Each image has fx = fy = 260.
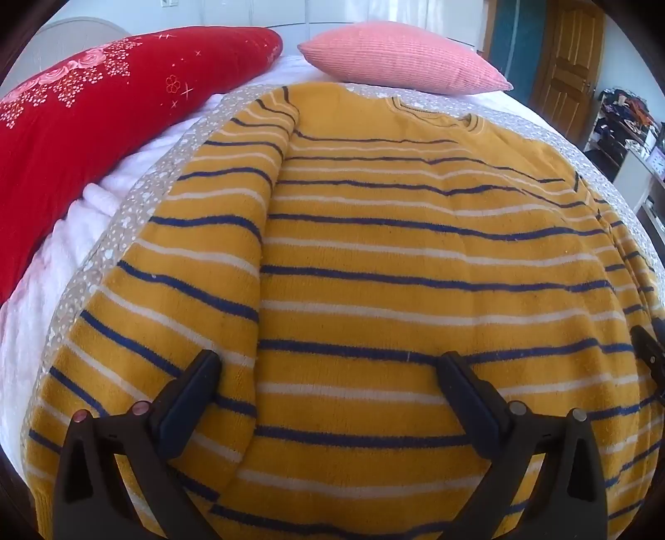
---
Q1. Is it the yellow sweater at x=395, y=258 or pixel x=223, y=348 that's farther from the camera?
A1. yellow sweater at x=395, y=258

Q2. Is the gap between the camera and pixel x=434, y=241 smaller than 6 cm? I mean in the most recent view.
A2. No.

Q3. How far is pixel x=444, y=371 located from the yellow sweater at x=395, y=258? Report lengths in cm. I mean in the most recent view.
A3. 6.4

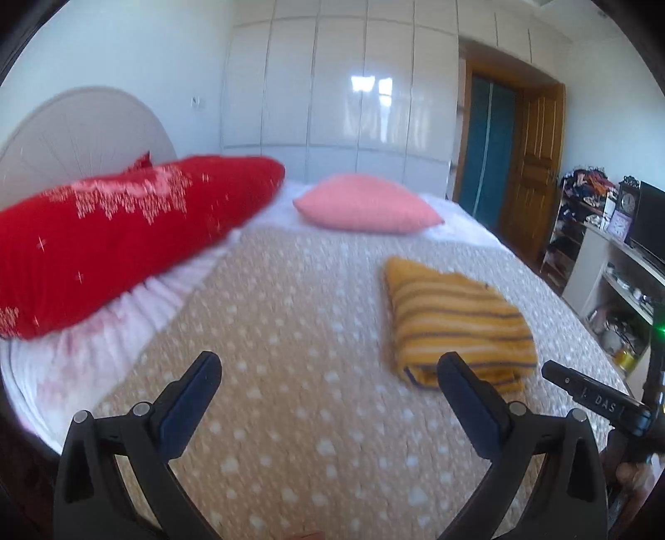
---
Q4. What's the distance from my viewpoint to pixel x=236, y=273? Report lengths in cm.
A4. 47.4

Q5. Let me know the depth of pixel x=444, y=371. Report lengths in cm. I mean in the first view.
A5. 8.9

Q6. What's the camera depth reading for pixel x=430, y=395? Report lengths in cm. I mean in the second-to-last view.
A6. 9.0

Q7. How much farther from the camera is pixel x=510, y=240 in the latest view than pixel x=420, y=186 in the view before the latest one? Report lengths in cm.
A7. 223.3

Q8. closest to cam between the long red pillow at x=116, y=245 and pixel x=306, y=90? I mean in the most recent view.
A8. long red pillow at x=116, y=245

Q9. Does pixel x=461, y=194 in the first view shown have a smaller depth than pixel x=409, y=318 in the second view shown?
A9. Yes.

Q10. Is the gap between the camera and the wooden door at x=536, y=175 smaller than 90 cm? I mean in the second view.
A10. No.

